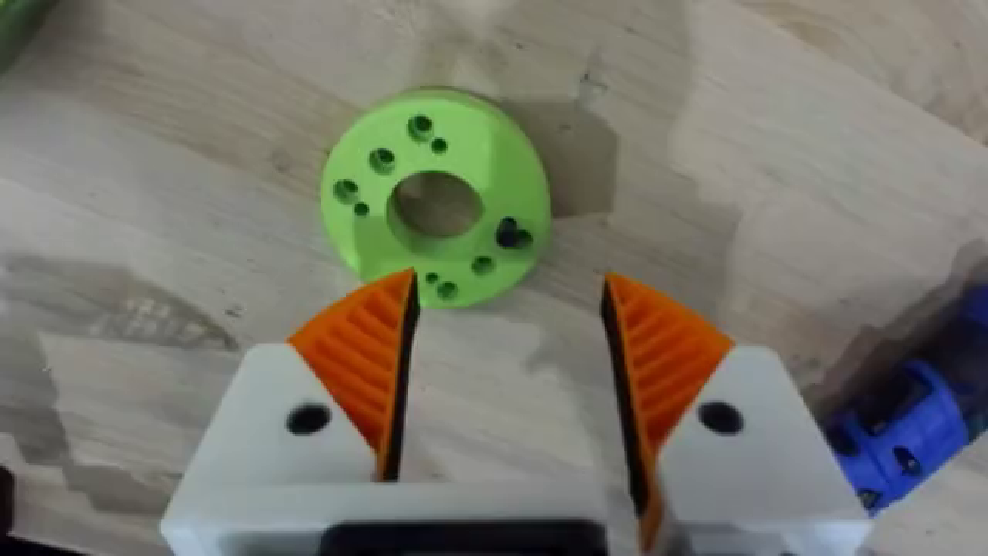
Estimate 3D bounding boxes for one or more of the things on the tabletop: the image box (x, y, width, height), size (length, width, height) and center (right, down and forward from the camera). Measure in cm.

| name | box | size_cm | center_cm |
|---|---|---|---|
| green object | [321, 90, 230, 217] | [8.5, 8.3, 2.2] | [-2.1, -3.2, 22.3] |

